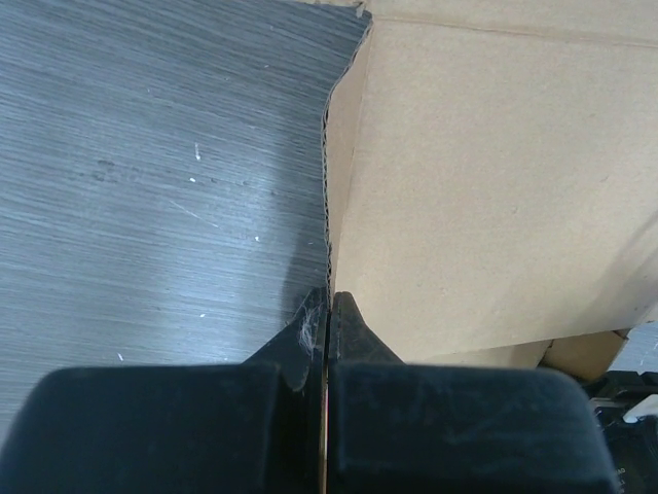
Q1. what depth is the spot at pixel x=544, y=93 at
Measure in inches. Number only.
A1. 9.5

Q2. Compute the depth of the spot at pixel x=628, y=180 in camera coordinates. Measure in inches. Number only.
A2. 11.2

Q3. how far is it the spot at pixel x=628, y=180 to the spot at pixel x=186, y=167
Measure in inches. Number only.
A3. 11.9

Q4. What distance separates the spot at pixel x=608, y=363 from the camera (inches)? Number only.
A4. 13.1

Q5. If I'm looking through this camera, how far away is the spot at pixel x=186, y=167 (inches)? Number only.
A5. 9.4

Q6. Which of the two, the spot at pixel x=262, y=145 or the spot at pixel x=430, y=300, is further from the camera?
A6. spot at pixel x=430, y=300

